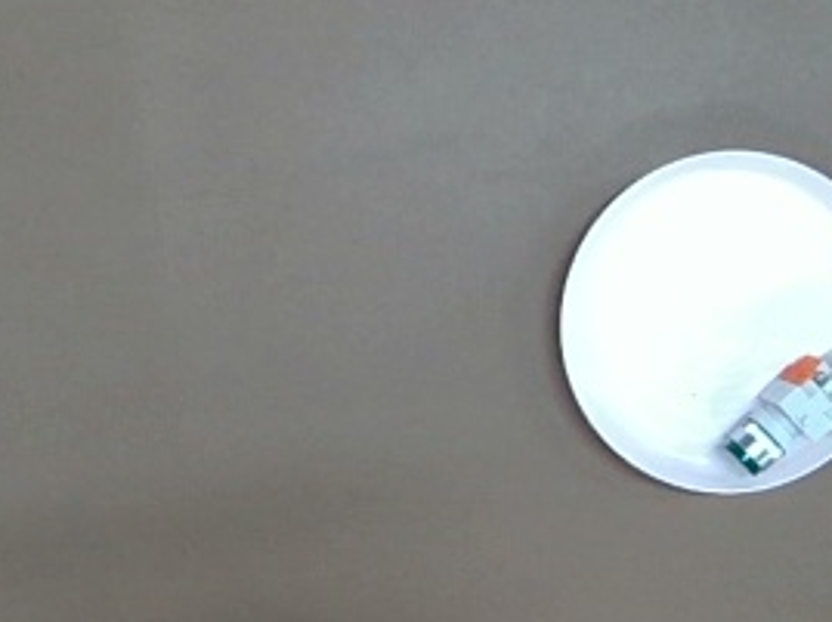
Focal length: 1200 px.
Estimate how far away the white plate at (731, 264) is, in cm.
64.9
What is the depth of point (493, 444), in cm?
66.6
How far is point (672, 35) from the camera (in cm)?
64.4
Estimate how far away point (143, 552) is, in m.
0.67
